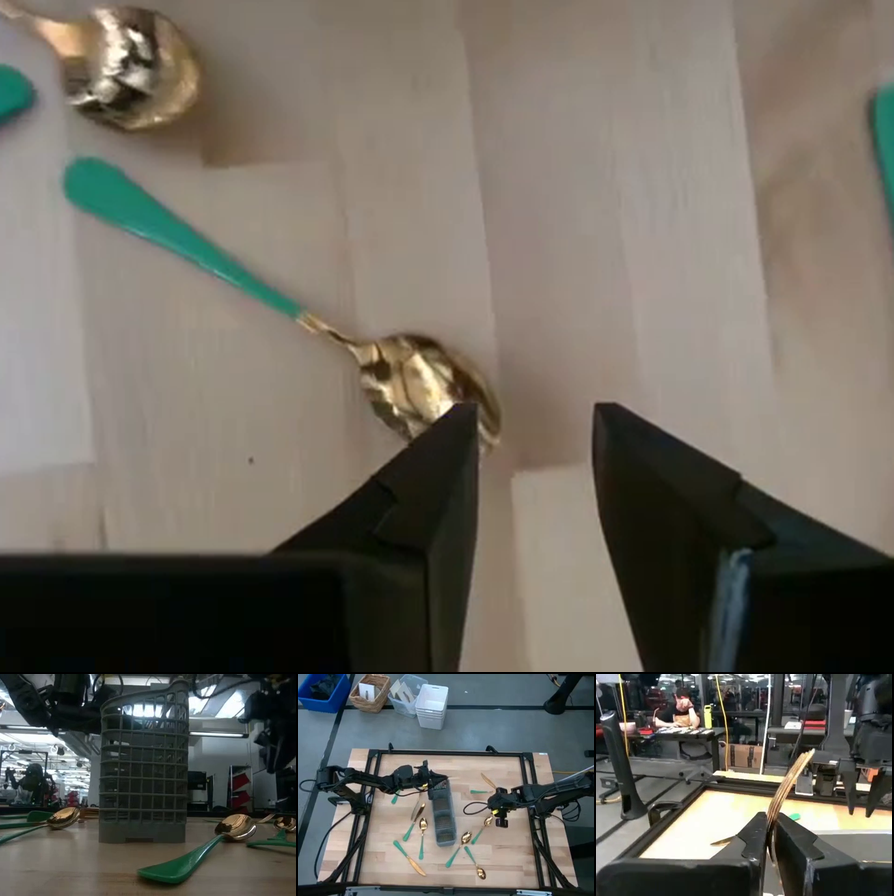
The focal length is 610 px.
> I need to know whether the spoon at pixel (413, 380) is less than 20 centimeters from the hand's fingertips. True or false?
true
